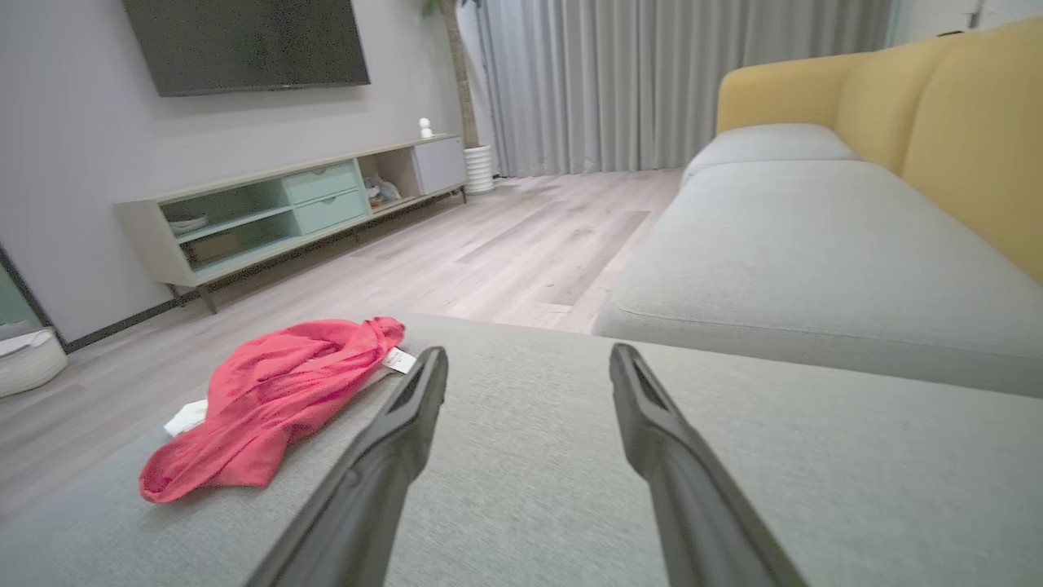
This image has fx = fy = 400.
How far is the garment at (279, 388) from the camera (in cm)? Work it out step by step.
Actual size ≈ 23.3 cm
Edges: (166, 503), (347, 320)
Size in the image = √((347 − 166)² + (503 − 320)²) = 257 px
Distance from the camera = focal length × actual size ÷ size in the image = 400 × 23.3 ÷ 257 = 36.3 cm
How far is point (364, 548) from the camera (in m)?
0.065
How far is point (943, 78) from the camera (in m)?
0.935
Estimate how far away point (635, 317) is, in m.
0.571
